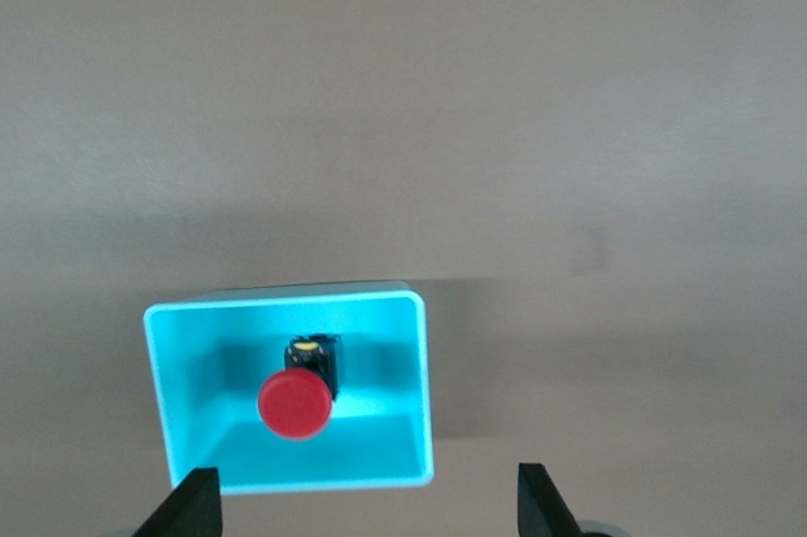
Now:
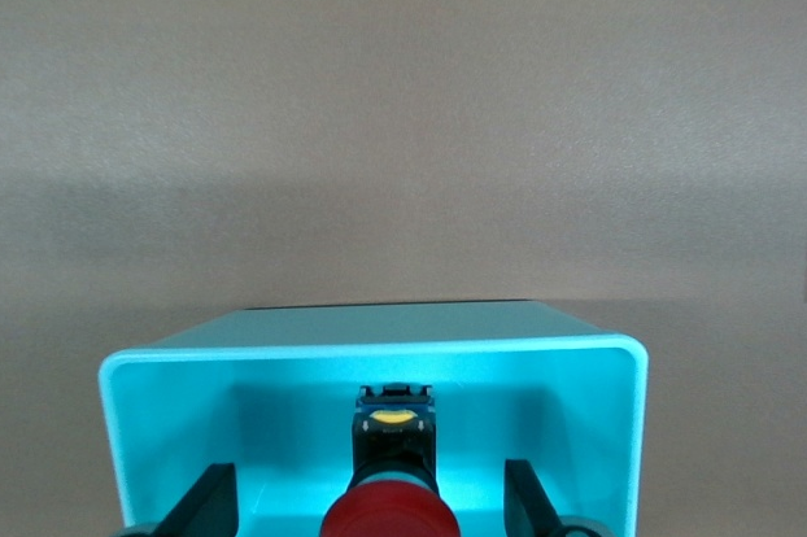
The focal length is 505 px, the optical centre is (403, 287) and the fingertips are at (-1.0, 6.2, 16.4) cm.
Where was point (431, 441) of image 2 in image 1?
[329, 363]
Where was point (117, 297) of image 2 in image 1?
[147, 285]
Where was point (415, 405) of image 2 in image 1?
[323, 342]
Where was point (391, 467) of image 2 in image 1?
[300, 367]
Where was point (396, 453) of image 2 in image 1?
[305, 363]
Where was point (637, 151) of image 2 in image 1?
[454, 187]
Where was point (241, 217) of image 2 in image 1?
[220, 234]
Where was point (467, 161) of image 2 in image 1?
[354, 196]
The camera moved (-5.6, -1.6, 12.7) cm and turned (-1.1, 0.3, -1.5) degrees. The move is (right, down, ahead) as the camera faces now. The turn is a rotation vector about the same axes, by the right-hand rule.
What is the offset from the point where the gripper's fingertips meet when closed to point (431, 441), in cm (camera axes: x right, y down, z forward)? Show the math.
In image 1: (329, 363)
Lens distortion: small
With the camera's turn undone = (329, 363) rotated by (1.1, -0.3, 1.5) degrees = (325, 351)
Parallax in x = 325 - 431 = -106 px
Pixels from centre = 325 - 403 = -78 px
Depth = (focal length × move right - pixels from centre × move ahead) / parallax = (505 × (-5.6) - (-78) × 12.7) / (-106) = (-2828 - (-990.6)) / (-106) = -1837.4 / (-106) = 17.3 cm
Right of the camera = (x - centre x) × depth / focal length = (431 - 403) × 17.3 / 505 = 1.0 cm
Down from the camera = (y - centre y) × depth / focal length = (441 - 287) × 17.3 / 505 = 5.3 cm
From the fingertips = (right, down, depth) - fingertips = (1.0, 5.3, 17.3) - (-1.0, 6.2, 16.4) = (2.0, -0.9, 0.9) cm
If I closed now, would that point be between the fingertips? maybe
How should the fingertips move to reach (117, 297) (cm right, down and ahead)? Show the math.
In image 1: (147, 285)
Lens distortion: small
With the camera's turn undone = (147, 285) rotated by (1.1, -0.3, 1.5) degrees = (144, 269)
Parallax in y = 269 - 297 = -28 px
Pixels from centre = 269 - 287 = -18 px
Depth = (focal length × move down - pixels from centre × move ahead) / parallax = (505 × (-1.6) - (-18) × 12.7) / (-28) = (-808 - (-228.6)) / (-28) = -579.4 / (-28) = 20.7 cm
Right of the camera ≈ -11.9 cm
Down from the camera ≈ 0.4 cm
From the fingertips = (right, down, depth) - fingertips = (-11.9, 0.4, 20.7) - (-1.0, 6.2, 16.4) = (-10.9, -5.8, 4.3) cm
If I closed now, would that point be between the fingertips? no
